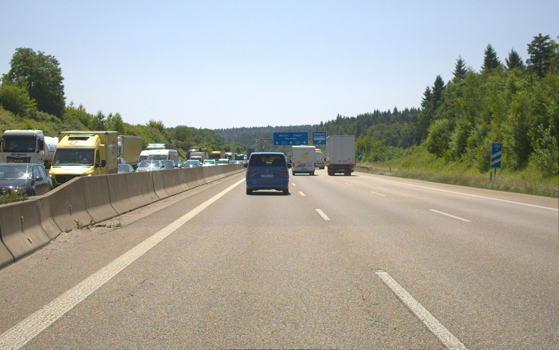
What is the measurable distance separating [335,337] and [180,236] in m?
10.9

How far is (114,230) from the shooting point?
812 inches

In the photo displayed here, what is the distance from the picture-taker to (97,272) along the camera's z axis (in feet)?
43.5

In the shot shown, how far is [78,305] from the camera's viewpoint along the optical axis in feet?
33.7

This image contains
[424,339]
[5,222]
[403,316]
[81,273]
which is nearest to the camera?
[424,339]

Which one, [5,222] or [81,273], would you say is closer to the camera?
[81,273]

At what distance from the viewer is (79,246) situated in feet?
55.8

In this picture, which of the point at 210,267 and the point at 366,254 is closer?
the point at 210,267

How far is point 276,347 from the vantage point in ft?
26.2

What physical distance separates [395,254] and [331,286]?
418 cm

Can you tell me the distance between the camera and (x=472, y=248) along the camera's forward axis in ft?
55.6

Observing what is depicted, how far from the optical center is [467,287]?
38.8ft

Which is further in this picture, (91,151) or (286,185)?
(91,151)

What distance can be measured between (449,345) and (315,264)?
619 centimetres

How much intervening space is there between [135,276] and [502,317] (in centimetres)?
506

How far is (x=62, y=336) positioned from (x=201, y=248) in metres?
8.29

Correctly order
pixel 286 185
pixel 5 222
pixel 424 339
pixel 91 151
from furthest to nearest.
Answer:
pixel 91 151 → pixel 286 185 → pixel 5 222 → pixel 424 339

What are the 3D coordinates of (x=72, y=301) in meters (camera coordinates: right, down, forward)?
(-2.17, 1.37, 10.57)

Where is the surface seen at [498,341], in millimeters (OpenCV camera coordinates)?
(1848, 1414, 8339)

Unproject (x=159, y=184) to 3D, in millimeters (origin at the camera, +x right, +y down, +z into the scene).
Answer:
(-4355, 466, 36678)

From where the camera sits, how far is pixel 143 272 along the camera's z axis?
13.2 meters

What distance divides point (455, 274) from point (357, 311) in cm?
349

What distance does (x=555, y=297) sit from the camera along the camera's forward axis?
36.2ft
